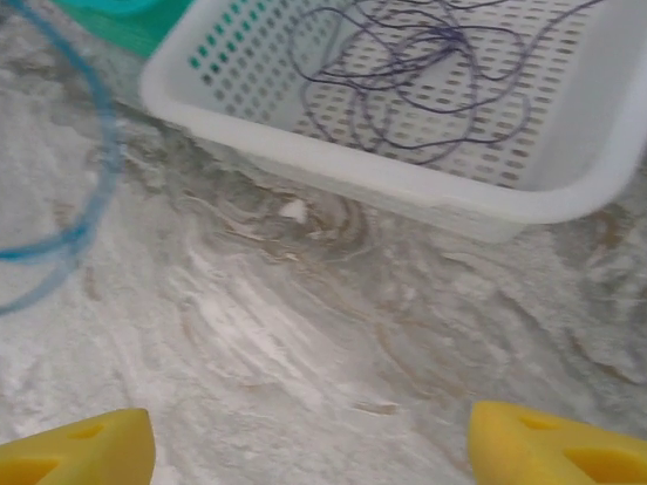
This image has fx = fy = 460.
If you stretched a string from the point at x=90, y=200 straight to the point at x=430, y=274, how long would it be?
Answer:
29.3 centimetres
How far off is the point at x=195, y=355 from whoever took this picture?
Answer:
29.7 centimetres
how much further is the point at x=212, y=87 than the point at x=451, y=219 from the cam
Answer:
5.3 centimetres
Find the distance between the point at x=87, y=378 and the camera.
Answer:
30.7 centimetres
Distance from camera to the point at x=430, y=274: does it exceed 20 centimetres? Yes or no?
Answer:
Yes
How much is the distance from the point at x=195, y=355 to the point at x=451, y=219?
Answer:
18.3 centimetres
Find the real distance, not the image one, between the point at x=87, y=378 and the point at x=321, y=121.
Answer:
25.4 centimetres
